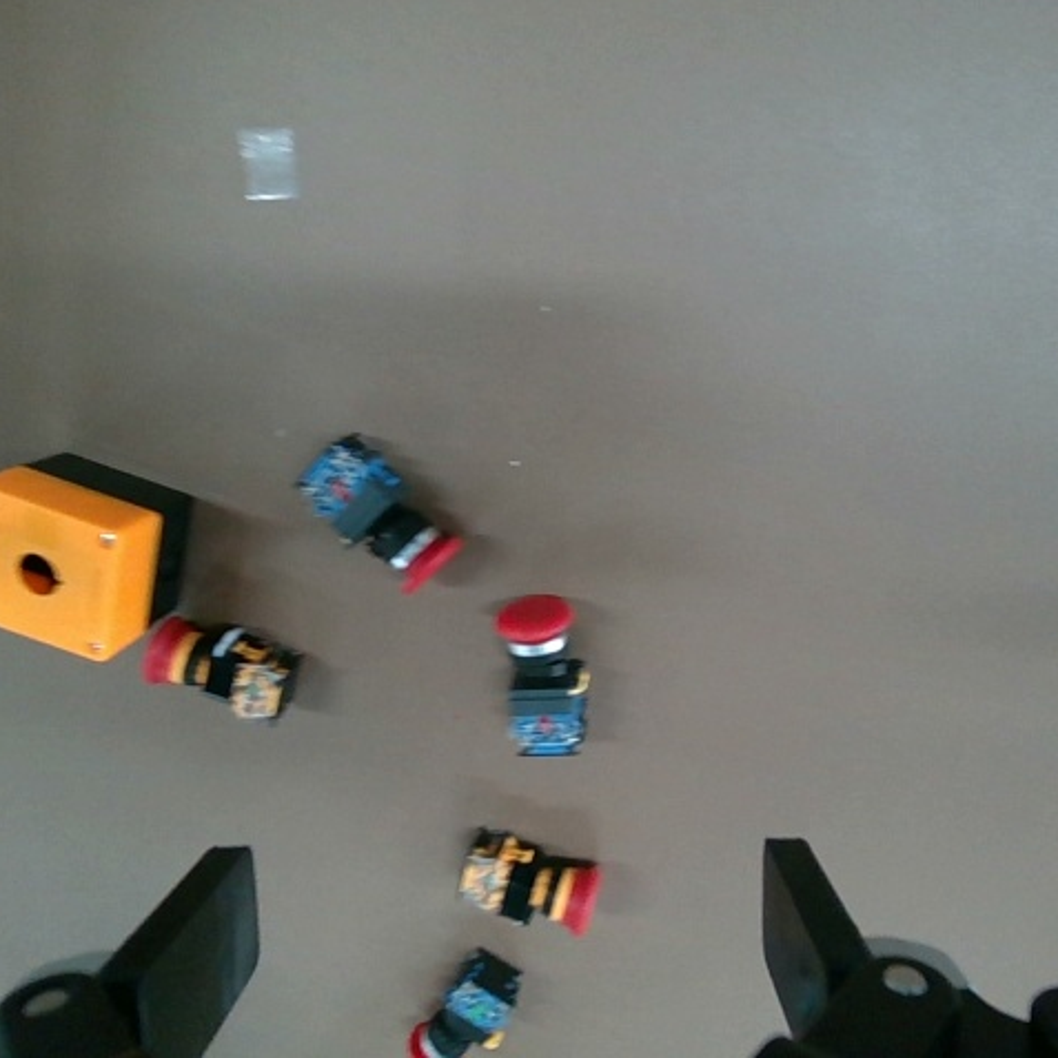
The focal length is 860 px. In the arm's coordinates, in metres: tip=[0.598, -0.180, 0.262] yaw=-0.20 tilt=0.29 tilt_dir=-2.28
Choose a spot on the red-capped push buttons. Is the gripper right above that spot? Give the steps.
Red-capped push buttons: at (544, 677)
Going straight down, the gripper lands at: (625, 476)
Error right in the image ≈ -0.039 m
Error up in the image ≈ -0.100 m
Image right, in the arm's axes = (cos(yaw), sin(yaw)) = (cos(-0.20), sin(-0.20)) = (0.980, -0.199)
Image up, in the arm's axes = (-sin(yaw), cos(yaw)) = (0.199, 0.980)
Move = error right × image right + error up × image up = -0.039 × (0.980, -0.199) + (-0.100) × (0.199, 0.980) = (-0.058, -0.090) m
New position = tip + move = (0.598, -0.180) + (-0.058, -0.090) = (0.540, -0.270) m
Distance to move = √((-0.058)² + (-0.090)²) = 0.107 m
Lined up (within 0.02 m)? 0.107 ≥ 0.02, so no
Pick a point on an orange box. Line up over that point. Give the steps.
Orange box: at (52, 560)
Going straight down, the gripper lands at: (625, 476)
Error right in the image ≈ -0.266 m
Error up in the image ≈ -0.027 m
Image right, in the arm's axes = (cos(yaw), sin(yaw)) = (cos(-0.20), sin(-0.20)) = (0.980, -0.199)
Image up, in the arm's axes = (-sin(yaw), cos(yaw)) = (0.199, 0.980)
Move = error right × image right + error up × image up = -0.266 × (0.980, -0.199) + (-0.027) × (0.199, 0.980) = (-0.266, 0.026) m
New position = tip + move = (0.598, -0.180) + (-0.266, 0.026) = (0.332, -0.154) m
Distance to move = √((-0.266)² + 0.026²) = 0.267 m
Lined up before moving (within 0.02 m)? 0.267 ≥ 0.02, so no
